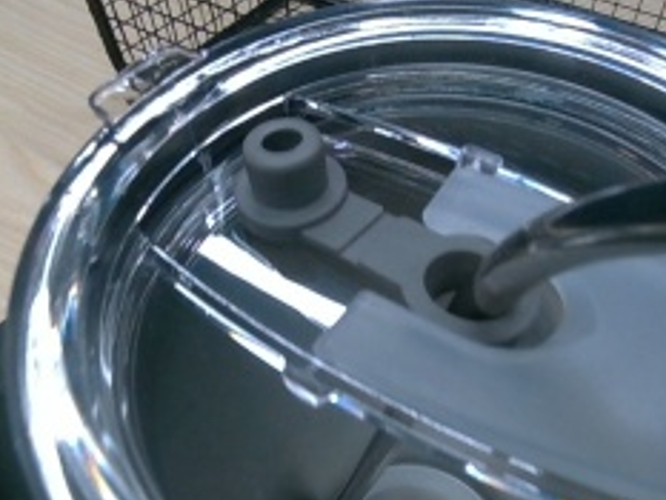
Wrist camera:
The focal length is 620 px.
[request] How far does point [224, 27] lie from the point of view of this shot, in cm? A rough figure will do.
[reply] 38 cm
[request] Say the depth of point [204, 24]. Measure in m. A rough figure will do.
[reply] 0.39 m
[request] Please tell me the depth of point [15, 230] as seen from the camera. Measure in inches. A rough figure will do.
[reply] 12 in
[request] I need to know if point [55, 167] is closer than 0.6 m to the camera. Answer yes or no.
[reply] yes
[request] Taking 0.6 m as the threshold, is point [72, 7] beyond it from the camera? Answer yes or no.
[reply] no
